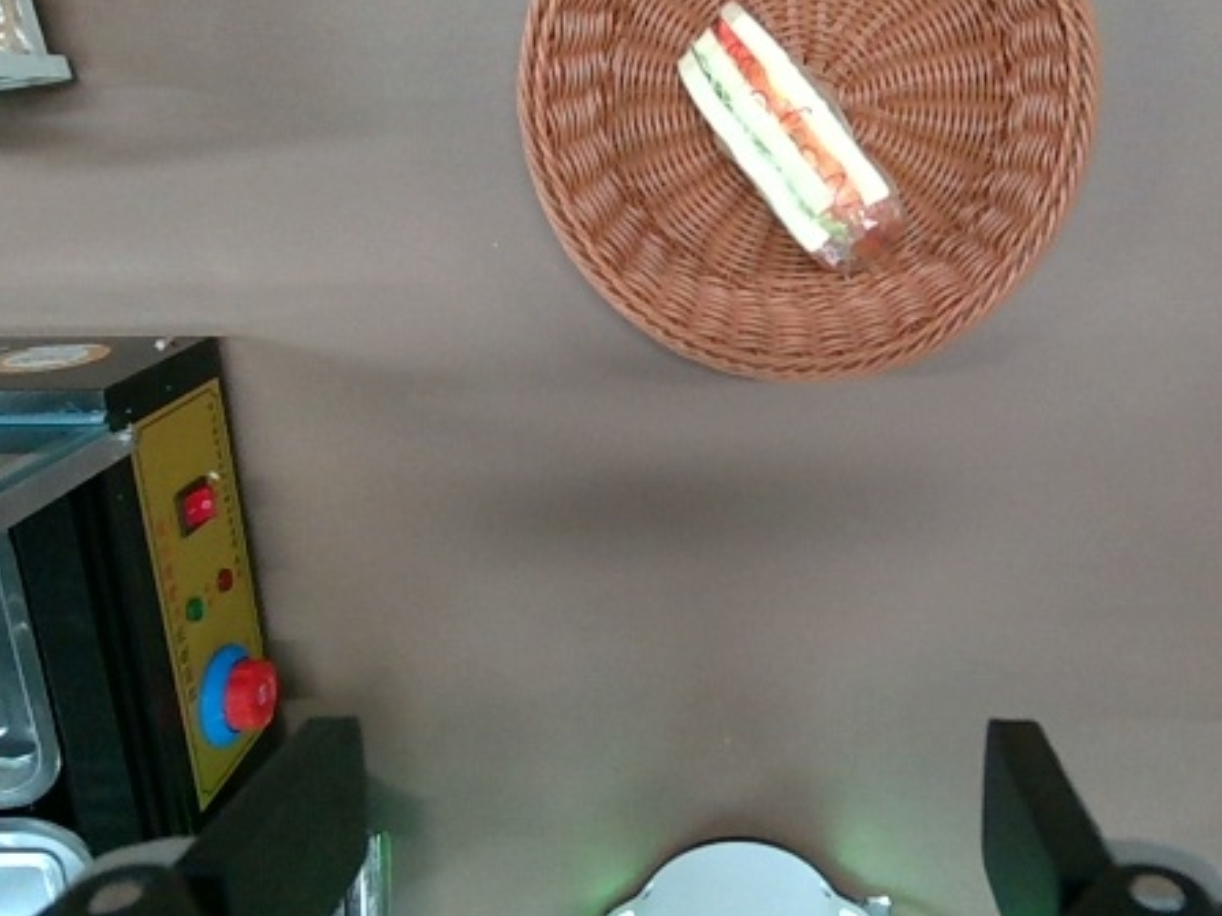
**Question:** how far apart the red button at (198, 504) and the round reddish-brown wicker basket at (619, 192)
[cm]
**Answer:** ~29.4 cm

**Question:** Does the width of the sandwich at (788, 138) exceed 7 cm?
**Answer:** no

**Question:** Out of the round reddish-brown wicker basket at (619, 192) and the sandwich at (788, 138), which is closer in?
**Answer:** the sandwich

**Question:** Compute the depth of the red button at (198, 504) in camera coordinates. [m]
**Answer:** ~0.592 m

